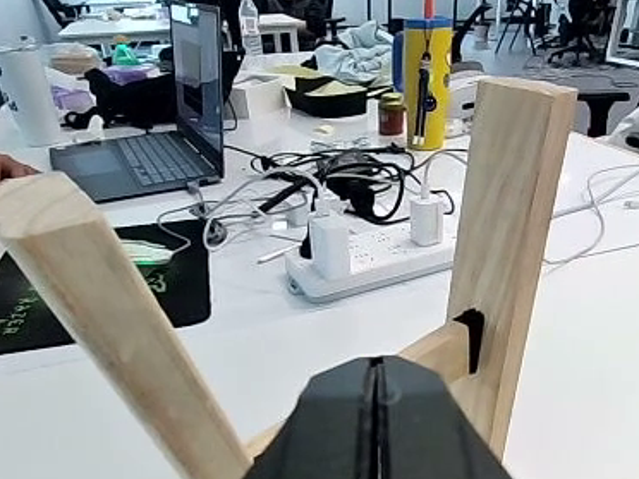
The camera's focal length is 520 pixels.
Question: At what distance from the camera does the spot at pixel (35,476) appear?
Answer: Approximately 35.1 cm

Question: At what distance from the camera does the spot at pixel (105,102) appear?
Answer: Approximately 127.1 cm

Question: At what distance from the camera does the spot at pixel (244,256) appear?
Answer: Approximately 64.8 cm

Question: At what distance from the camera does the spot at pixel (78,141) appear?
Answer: Approximately 113.1 cm

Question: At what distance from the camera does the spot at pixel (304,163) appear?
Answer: Approximately 94.7 cm

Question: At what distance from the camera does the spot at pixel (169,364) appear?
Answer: Approximately 10.8 cm

